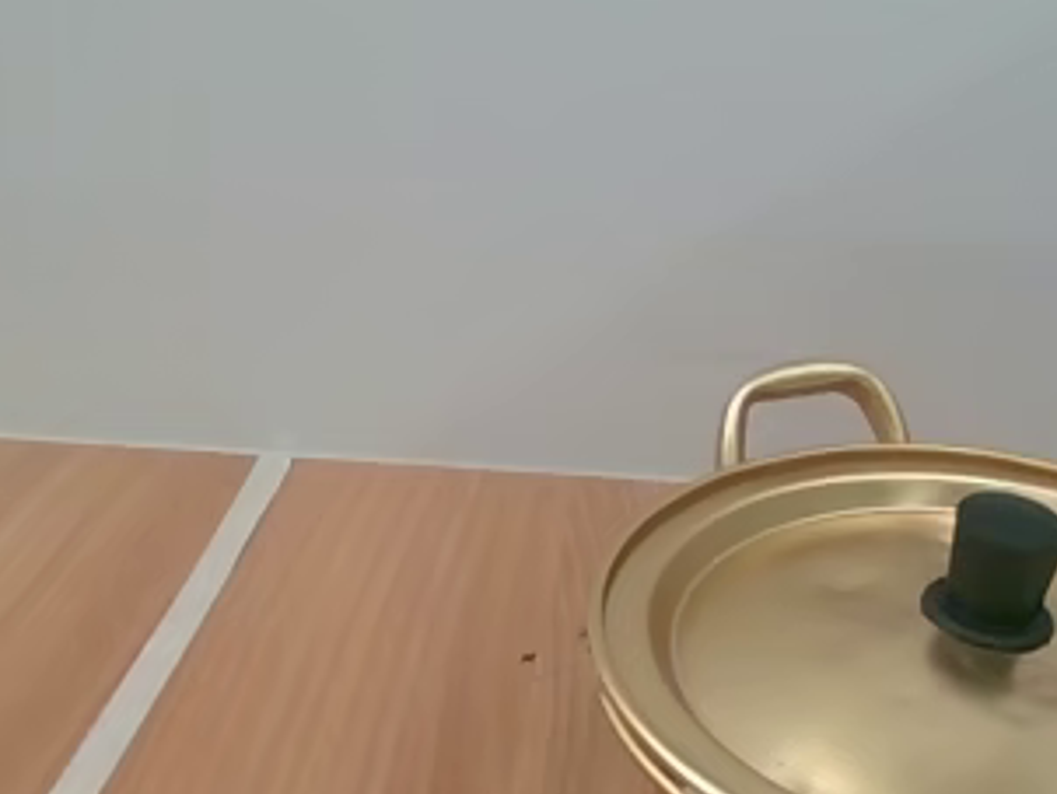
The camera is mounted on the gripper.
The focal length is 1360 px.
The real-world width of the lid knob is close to 21 millimetres.
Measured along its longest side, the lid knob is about 31 millimetres.
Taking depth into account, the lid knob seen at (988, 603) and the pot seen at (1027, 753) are 35 millimetres apart.
